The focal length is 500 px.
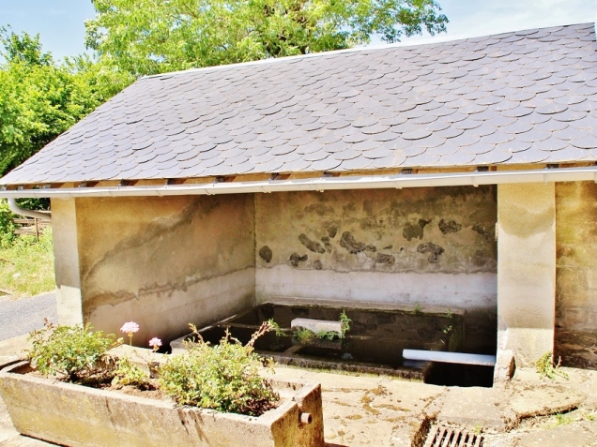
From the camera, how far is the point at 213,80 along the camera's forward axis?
7863 millimetres

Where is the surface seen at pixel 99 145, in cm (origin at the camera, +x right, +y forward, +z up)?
(-249, 623, 97)

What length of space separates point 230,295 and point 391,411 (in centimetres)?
395

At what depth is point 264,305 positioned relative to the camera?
757 cm

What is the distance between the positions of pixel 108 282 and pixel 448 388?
3.80 meters

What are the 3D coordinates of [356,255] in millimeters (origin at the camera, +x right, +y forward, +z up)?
(851, 7327, -470)

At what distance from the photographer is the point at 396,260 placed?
7.11 meters

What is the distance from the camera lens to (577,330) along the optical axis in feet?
15.4

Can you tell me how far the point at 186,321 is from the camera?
6.64m

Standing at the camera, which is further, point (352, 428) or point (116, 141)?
point (116, 141)

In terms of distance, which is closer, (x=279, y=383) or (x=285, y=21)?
(x=279, y=383)

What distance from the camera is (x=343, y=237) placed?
7.41 m

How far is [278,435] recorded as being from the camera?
278 cm

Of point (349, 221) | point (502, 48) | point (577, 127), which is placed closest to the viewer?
point (577, 127)

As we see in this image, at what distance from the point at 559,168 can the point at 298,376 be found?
296cm

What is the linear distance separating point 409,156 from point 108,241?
3521 millimetres

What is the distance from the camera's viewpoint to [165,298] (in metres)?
6.34

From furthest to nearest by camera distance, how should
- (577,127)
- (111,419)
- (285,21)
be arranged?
(285,21), (577,127), (111,419)

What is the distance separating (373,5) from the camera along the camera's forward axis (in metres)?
16.2

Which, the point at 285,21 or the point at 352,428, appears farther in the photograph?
the point at 285,21

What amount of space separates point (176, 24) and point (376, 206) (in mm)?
10749

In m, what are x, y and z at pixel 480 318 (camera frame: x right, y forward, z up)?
(2.42, 6.62, -1.26)

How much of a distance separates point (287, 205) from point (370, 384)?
12.3 feet
